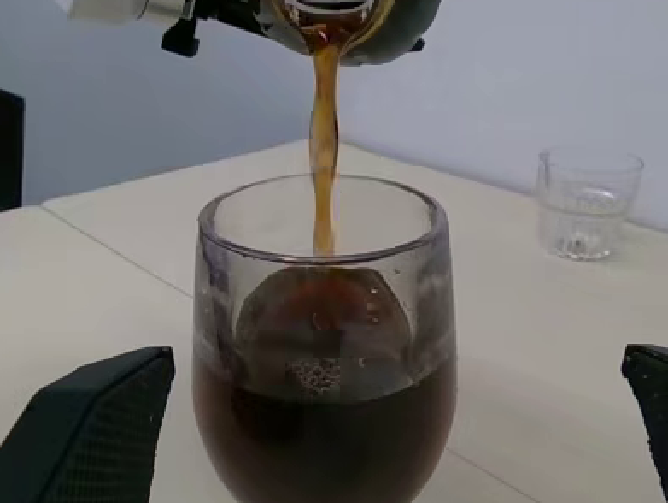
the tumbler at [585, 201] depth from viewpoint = 0.543 m.
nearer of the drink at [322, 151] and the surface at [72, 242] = The drink at [322, 151].
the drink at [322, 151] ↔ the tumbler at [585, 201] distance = 0.419 m.
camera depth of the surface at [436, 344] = 0.160 m.
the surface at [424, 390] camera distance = 0.157 m.
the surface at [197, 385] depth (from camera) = 0.165 m.
